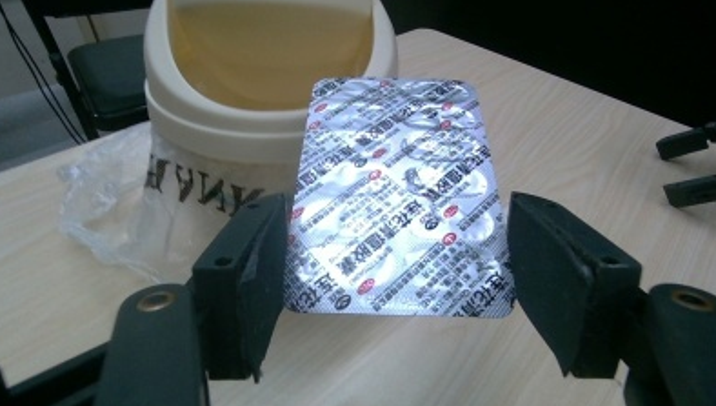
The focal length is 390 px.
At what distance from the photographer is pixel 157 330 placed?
58mm

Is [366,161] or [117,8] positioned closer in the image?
[366,161]

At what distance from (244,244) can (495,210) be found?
0.211 ft

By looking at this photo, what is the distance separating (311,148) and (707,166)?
1.586ft

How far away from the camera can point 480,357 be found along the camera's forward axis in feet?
0.81

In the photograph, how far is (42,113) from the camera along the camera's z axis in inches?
50.58

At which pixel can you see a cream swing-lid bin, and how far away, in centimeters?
(264, 79), 21.9 centimeters

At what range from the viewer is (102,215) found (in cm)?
29.1

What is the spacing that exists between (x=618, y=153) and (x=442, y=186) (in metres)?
0.41

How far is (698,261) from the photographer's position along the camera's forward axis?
316mm

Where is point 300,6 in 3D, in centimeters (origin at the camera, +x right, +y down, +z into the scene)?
(-2.5, -8.7, 17.2)

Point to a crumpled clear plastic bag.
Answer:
(100, 204)

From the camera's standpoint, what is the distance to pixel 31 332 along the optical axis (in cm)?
23.9

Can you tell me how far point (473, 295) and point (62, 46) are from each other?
1.48m

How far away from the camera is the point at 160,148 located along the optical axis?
7.27 inches

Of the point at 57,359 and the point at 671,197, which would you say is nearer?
the point at 57,359

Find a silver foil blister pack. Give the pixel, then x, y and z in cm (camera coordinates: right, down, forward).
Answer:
(397,197), at (1.0, -0.2, 10.6)

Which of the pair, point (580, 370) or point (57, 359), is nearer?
point (580, 370)

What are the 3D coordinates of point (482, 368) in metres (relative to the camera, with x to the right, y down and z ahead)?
(0.076, 0.101, 0.241)

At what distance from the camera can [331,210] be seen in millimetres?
103
